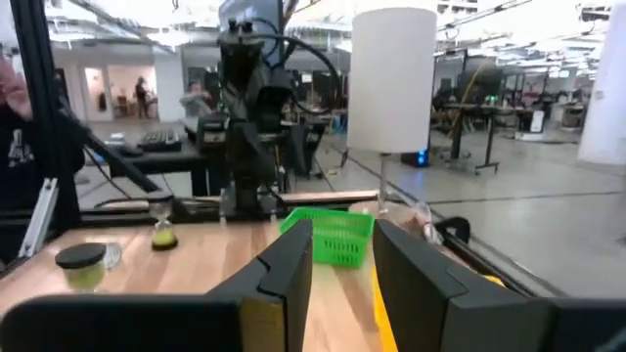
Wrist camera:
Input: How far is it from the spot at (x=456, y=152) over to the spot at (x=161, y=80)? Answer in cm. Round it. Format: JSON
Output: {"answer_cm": 460}
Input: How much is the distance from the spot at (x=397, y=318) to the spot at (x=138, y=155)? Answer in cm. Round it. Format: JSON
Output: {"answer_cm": 111}
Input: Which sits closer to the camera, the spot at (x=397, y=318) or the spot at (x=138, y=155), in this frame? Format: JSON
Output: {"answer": "spot at (x=397, y=318)"}
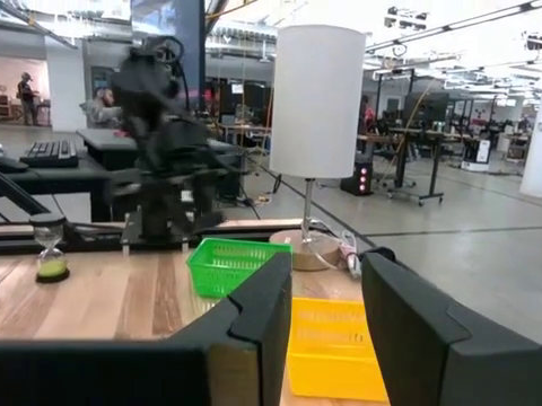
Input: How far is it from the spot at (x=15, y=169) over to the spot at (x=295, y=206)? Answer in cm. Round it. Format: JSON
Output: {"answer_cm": 332}
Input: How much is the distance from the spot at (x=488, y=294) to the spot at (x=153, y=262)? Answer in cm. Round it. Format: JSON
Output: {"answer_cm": 255}
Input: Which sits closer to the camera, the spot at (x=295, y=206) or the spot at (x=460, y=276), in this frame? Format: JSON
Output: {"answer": "spot at (x=460, y=276)"}
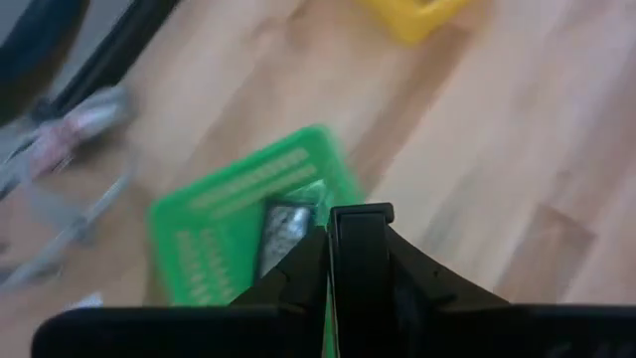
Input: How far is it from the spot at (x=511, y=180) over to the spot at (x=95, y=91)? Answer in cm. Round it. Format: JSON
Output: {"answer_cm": 32}
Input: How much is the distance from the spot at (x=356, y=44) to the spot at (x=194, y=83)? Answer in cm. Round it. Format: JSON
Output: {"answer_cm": 13}
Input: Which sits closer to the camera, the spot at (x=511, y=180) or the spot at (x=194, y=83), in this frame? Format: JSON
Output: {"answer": "spot at (x=511, y=180)"}
